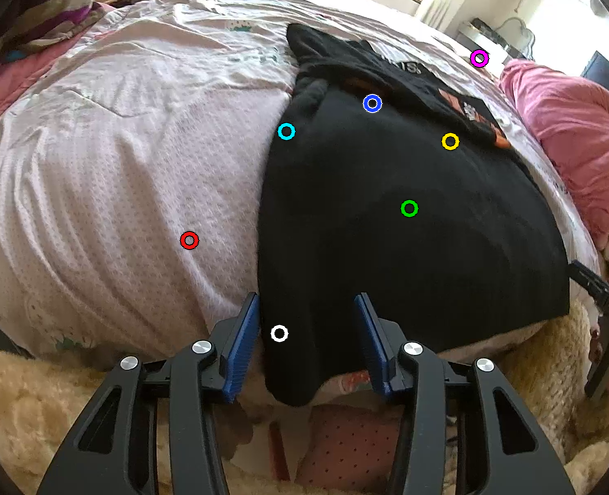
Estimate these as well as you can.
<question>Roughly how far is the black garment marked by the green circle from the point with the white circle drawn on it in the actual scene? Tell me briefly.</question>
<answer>The distance is about 11.3 centimetres.</answer>
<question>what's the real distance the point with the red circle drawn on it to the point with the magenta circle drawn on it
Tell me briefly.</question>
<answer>They're about 350.6 centimetres apart.</answer>
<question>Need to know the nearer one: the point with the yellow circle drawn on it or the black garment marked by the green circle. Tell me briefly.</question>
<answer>The black garment marked by the green circle sits closer.</answer>
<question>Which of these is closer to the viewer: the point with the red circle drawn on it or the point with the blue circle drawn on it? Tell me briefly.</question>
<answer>The nearer one is the point with the red circle drawn on it.</answer>
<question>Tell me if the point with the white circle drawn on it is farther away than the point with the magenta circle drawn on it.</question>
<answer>no</answer>
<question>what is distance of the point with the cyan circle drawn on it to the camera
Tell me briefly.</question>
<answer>14.2 centimetres or so.</answer>
